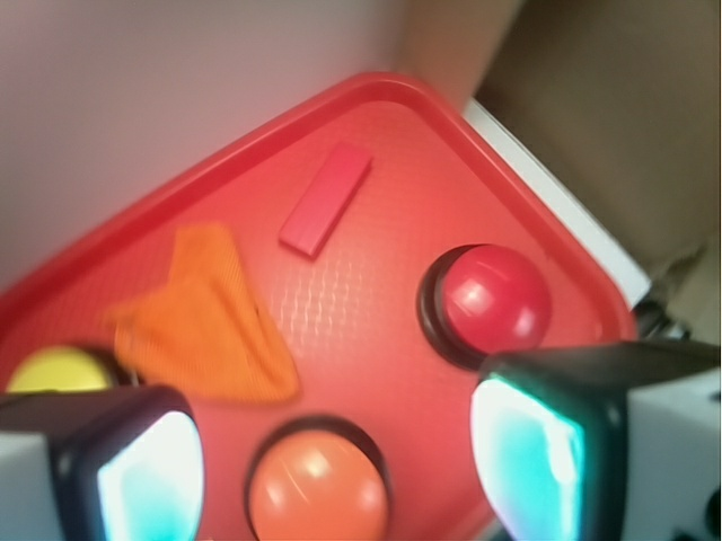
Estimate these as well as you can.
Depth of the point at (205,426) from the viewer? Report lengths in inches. 9.0 in
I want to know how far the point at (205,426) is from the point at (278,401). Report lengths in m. 0.047 m
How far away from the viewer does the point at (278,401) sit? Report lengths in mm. 234 mm
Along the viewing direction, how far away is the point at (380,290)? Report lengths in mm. 260 mm
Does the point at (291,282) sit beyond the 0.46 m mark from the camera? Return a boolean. False
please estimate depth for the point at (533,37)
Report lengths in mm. 271 mm
